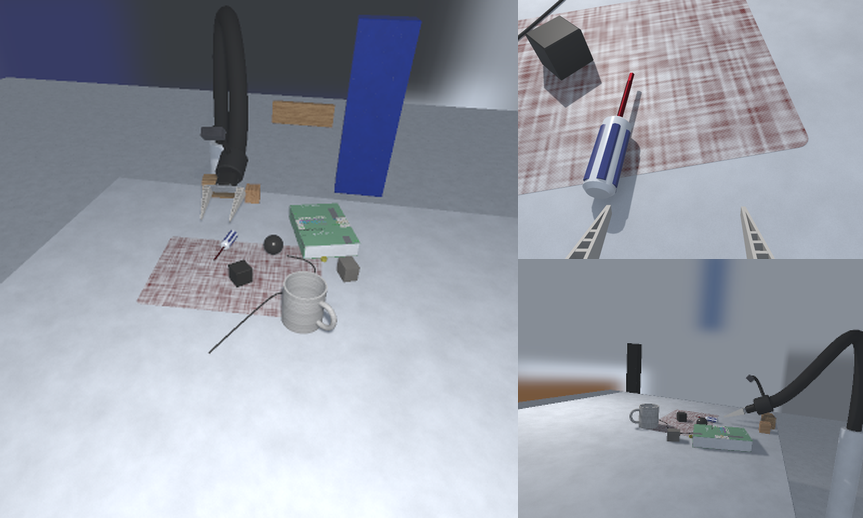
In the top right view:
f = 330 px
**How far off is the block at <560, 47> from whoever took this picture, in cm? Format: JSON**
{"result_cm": 28}

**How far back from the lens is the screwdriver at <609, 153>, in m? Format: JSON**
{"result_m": 0.21}

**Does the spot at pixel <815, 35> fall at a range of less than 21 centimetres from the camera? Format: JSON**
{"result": false}

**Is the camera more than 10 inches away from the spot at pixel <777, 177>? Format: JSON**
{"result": false}

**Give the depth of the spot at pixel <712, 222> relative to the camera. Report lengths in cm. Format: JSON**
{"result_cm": 20}

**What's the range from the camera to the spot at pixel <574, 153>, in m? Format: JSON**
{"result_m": 0.25}

